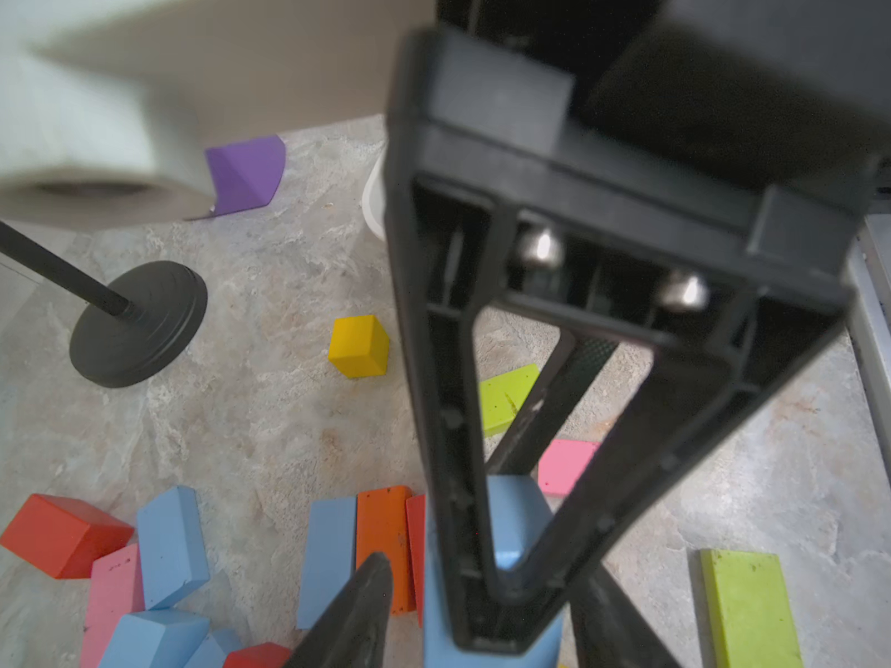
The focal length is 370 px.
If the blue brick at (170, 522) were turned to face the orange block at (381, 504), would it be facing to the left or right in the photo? Right
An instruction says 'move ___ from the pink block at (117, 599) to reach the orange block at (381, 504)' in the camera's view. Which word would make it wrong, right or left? Left
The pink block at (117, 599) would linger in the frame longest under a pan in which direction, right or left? Left
